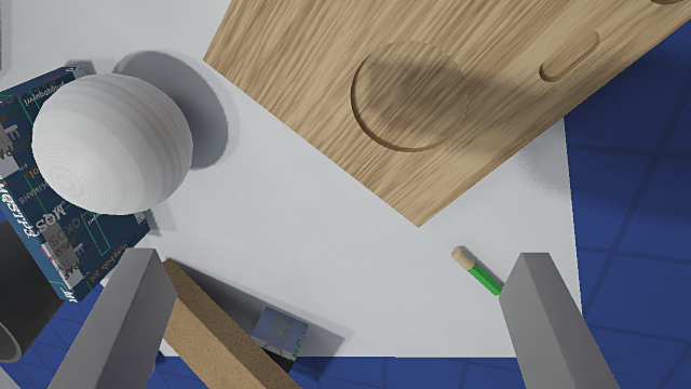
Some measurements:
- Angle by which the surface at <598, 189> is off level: 0 degrees
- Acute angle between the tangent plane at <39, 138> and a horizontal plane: 37 degrees
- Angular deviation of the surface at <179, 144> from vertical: 4 degrees
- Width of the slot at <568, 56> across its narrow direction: 1 centimetre
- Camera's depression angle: 52 degrees
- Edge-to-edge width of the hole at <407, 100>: 5 centimetres
